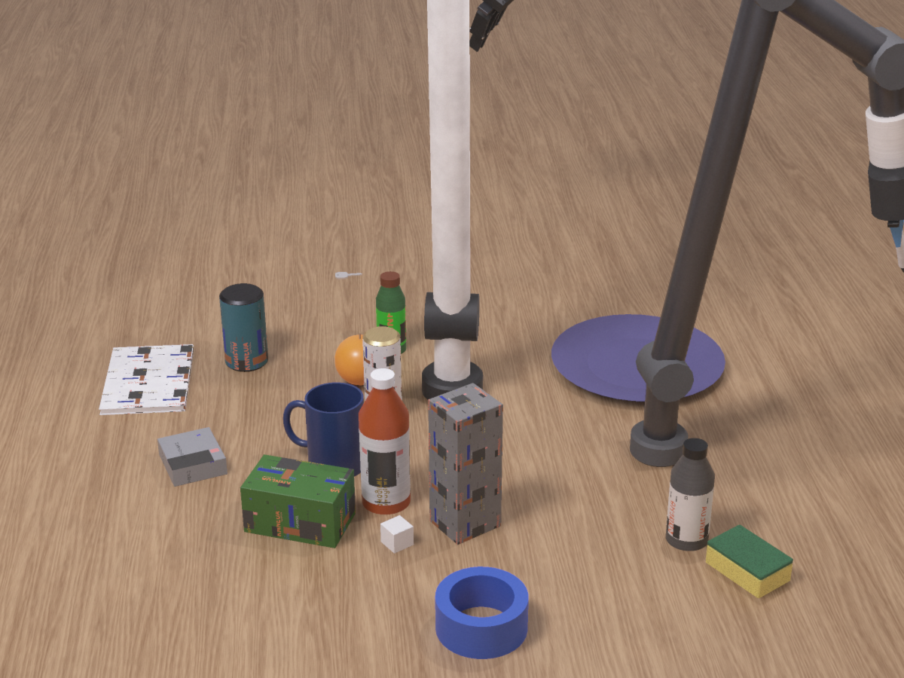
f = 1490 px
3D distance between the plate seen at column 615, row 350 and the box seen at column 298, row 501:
2 feet
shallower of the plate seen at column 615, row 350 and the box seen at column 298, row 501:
The box
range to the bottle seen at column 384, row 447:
6 feet
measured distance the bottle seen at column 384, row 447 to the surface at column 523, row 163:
4 feet
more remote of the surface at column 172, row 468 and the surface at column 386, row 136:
The surface at column 386, row 136
